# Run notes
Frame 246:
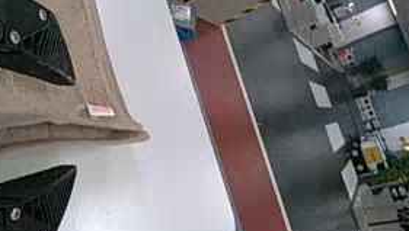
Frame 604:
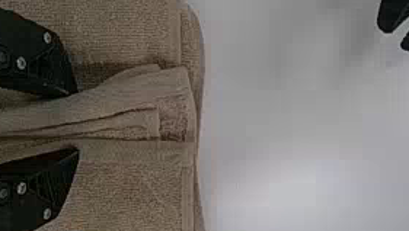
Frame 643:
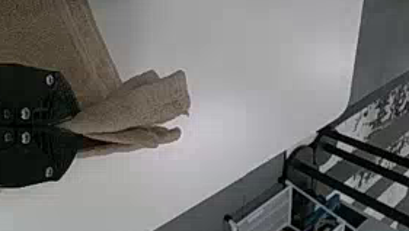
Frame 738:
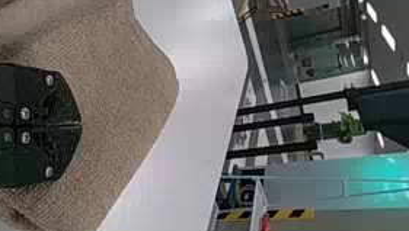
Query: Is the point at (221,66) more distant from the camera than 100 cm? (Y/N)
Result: N
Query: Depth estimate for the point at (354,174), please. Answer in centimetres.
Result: 249
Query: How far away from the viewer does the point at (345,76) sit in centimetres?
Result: 1033
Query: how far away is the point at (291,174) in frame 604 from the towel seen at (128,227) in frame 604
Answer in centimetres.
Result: 16
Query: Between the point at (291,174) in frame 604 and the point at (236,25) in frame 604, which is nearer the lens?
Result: point at (236,25) in frame 604
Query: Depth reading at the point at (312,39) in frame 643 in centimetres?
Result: 56
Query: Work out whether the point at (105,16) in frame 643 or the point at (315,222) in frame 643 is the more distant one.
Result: point at (315,222) in frame 643
